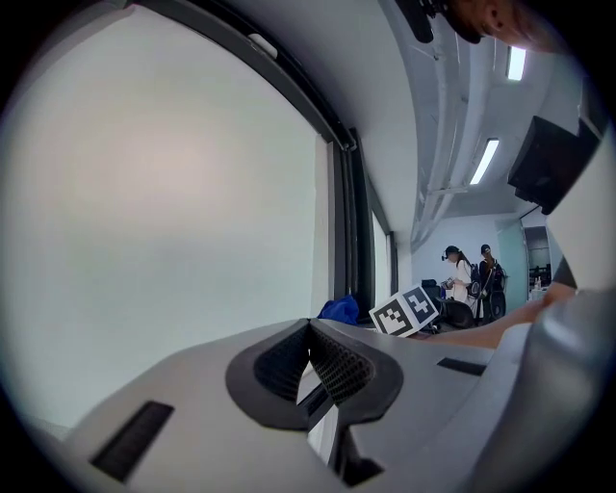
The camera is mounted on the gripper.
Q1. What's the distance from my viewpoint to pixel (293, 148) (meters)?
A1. around 0.336 meters

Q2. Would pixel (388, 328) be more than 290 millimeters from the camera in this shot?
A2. no

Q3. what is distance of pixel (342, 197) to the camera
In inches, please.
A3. around 17.2 inches

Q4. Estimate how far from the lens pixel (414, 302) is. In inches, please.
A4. around 7.4 inches

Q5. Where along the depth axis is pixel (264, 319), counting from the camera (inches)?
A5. around 9.3 inches

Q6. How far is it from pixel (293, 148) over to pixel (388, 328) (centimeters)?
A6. around 44.4 centimeters

